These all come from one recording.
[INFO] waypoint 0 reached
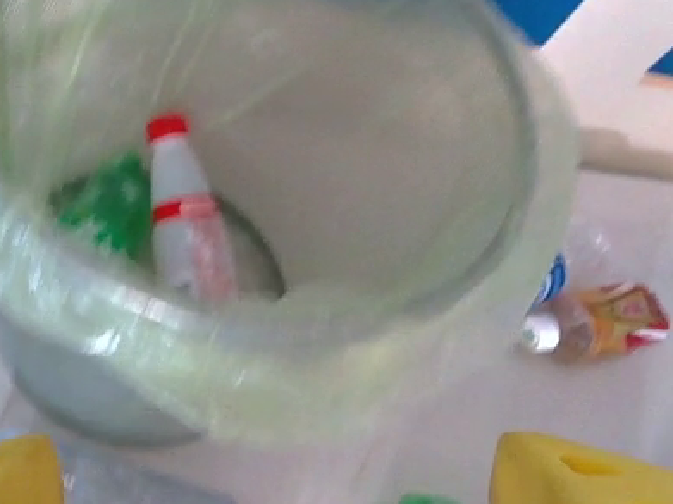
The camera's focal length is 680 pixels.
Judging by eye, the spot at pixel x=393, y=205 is 15.5 inches from the camera.
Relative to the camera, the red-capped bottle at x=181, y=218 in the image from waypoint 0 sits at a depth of 17.5 inches.
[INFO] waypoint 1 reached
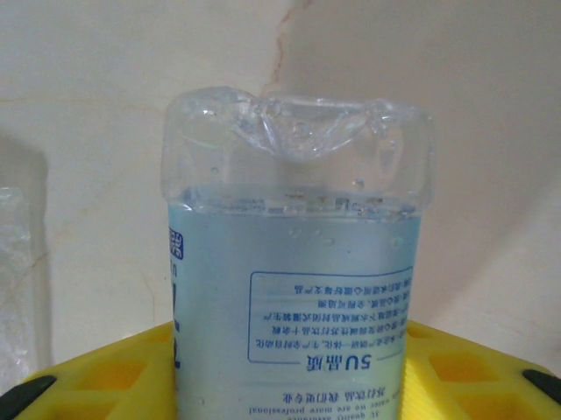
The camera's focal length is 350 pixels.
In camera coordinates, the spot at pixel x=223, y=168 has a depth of 4.2 inches.
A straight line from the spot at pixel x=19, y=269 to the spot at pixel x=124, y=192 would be 1.7 inches long.
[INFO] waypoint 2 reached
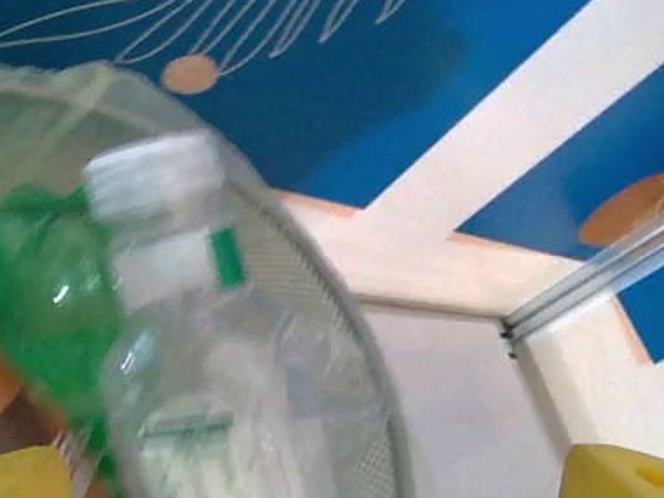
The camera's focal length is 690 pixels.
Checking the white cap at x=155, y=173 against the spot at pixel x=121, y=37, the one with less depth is the white cap at x=155, y=173.
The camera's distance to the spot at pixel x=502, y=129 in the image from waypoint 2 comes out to 23.2 inches.
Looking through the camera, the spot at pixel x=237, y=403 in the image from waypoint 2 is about 7.8 inches away.
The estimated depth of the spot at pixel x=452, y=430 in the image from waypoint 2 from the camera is 29.2 inches.
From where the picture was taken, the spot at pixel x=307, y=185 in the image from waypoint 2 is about 22.9 inches away.
